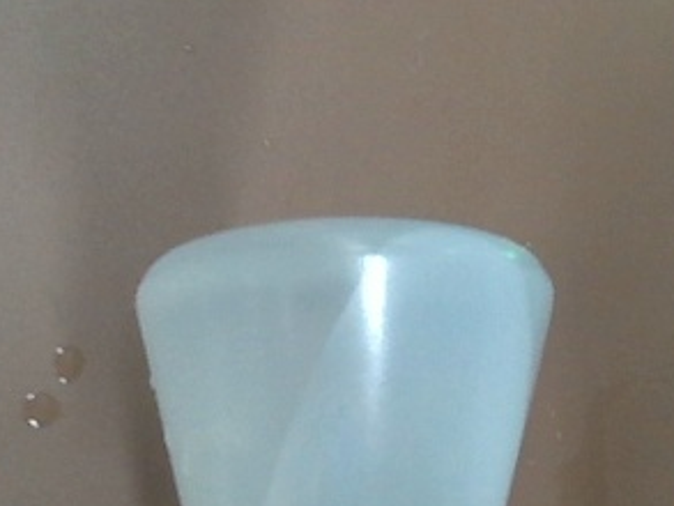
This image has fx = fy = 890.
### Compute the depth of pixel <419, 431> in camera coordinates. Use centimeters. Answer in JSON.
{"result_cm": 12.4}

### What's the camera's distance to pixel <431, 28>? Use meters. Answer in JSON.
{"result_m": 0.350}

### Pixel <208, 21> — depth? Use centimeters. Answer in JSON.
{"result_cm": 31.0}

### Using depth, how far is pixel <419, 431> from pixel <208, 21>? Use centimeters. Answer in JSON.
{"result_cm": 21.9}

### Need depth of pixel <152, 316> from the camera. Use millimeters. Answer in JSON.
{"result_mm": 139}

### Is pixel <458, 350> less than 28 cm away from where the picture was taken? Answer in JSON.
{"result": true}

